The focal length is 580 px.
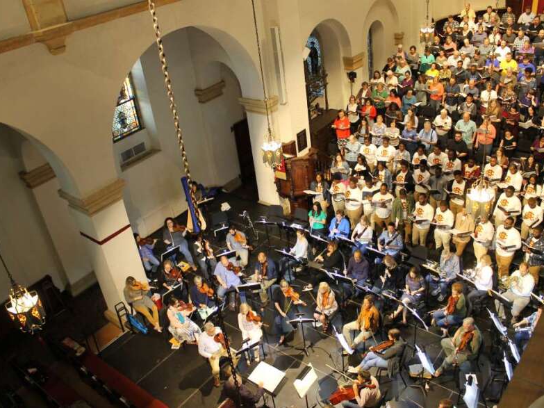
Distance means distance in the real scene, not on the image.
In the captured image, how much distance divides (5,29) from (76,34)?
115cm

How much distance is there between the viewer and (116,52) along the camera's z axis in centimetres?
994

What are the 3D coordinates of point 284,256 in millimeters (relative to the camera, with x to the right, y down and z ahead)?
(254, 1056, 11771)

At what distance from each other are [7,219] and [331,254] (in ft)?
21.0

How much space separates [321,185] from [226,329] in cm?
401

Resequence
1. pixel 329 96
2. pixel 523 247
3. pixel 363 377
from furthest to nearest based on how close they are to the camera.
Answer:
pixel 329 96, pixel 523 247, pixel 363 377

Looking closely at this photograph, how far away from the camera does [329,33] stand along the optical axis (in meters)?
16.9

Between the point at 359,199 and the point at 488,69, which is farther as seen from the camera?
the point at 488,69

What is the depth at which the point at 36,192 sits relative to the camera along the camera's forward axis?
1158 cm

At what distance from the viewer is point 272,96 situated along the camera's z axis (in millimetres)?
13446

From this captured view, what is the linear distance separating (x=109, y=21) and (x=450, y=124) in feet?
28.4

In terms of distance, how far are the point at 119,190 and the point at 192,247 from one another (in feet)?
10.9

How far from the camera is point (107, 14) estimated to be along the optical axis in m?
9.45

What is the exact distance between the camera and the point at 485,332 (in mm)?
10168

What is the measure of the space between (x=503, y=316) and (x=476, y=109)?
665 cm

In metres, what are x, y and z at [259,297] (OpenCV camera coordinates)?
(-0.25, 1.91, 11.82)

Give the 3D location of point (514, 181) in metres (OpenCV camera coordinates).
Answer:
(4.96, -0.47, 11.82)

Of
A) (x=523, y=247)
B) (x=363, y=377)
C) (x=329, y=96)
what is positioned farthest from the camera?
(x=329, y=96)

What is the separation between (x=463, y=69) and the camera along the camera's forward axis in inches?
664

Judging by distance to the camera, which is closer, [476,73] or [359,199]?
[359,199]

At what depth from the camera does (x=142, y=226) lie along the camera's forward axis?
14.4 m

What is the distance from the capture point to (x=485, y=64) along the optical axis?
17133 millimetres

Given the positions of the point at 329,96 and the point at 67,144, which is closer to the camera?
the point at 67,144
